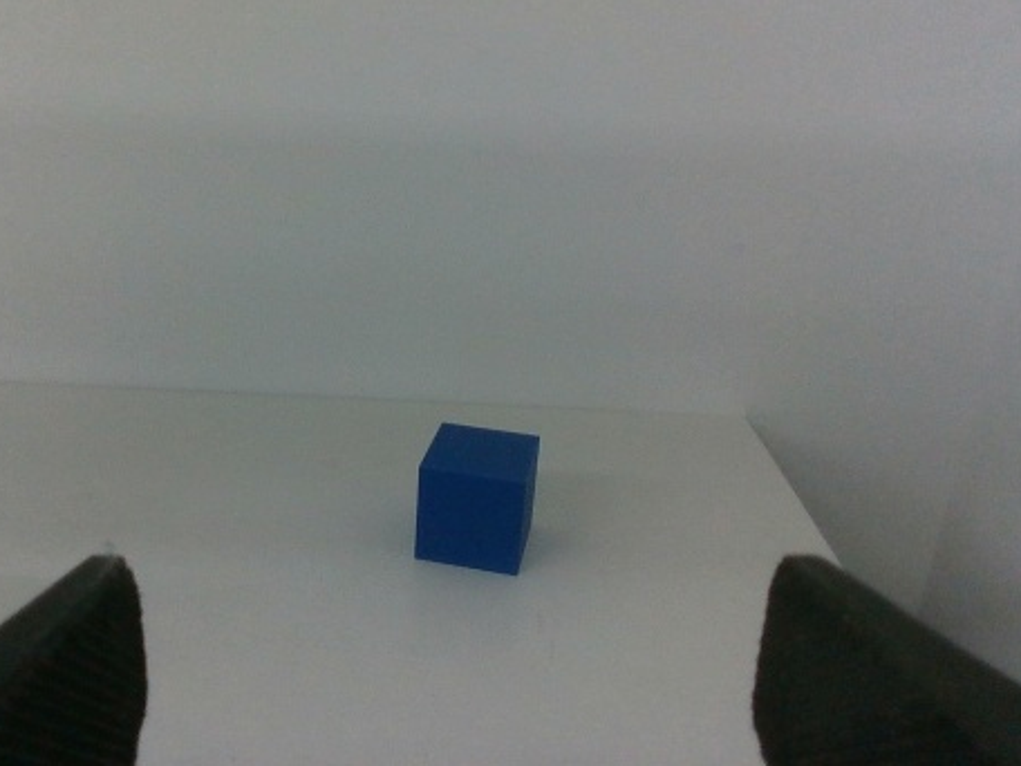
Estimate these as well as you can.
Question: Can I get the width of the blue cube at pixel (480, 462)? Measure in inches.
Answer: Roughly 2.0 in.

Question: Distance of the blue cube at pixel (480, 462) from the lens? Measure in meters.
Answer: The blue cube at pixel (480, 462) sits about 0.469 m away.

